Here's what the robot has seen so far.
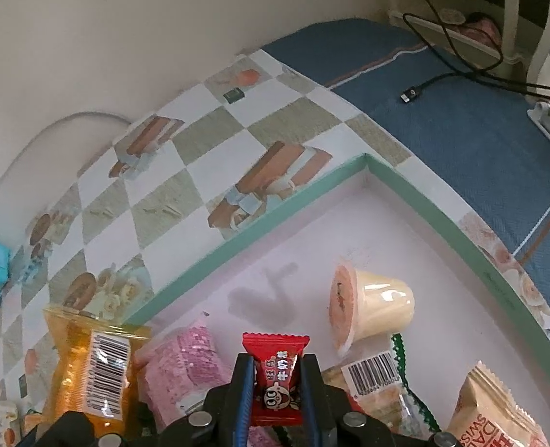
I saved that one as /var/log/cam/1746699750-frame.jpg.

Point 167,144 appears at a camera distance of 29.4 cm.
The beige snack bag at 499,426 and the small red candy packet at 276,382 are 9.5 cm apart.
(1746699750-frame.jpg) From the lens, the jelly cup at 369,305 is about 12.0 cm away.
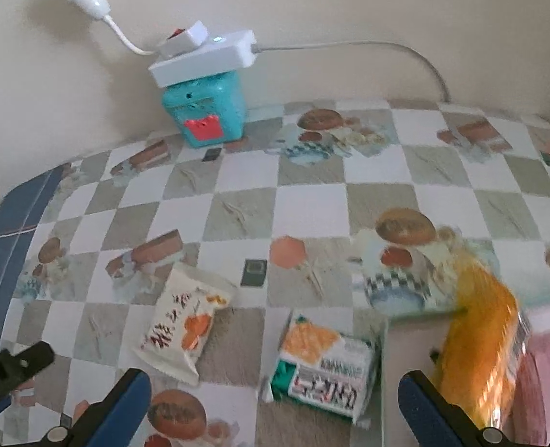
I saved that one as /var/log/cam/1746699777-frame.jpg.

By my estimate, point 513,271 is 19.1 cm from the camera.
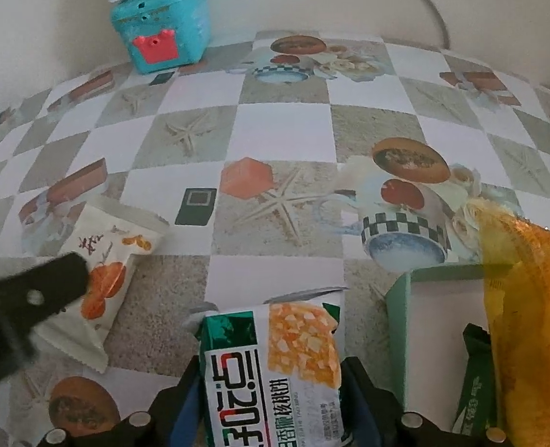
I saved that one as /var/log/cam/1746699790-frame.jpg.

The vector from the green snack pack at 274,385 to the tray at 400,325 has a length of 5.1 cm.
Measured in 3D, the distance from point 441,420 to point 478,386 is 2.3 cm.
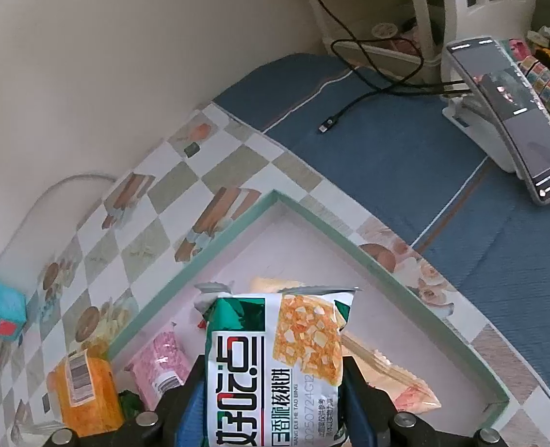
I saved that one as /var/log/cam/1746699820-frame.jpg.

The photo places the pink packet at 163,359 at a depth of 18.5 cm.
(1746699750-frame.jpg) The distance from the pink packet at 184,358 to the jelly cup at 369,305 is 9.2 cm.
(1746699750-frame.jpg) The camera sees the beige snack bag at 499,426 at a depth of 6.9 cm.
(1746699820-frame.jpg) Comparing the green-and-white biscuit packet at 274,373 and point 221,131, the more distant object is point 221,131.
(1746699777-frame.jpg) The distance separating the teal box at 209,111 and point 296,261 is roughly 19.0 cm.
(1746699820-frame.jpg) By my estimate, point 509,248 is 17.6 cm from the camera.
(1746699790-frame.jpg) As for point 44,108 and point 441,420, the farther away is point 44,108.
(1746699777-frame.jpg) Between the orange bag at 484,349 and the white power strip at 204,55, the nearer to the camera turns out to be the orange bag.
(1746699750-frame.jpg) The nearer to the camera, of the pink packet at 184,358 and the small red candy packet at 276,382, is the small red candy packet.
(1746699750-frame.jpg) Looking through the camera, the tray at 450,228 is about 14.1 cm away.
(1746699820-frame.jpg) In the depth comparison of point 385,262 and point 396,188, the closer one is point 385,262.
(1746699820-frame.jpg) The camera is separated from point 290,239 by 24.2 cm.
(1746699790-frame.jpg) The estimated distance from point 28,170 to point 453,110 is 37.1 cm.
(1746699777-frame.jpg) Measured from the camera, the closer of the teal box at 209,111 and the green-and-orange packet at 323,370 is the green-and-orange packet.
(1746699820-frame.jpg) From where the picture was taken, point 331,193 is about 25.8 cm away.
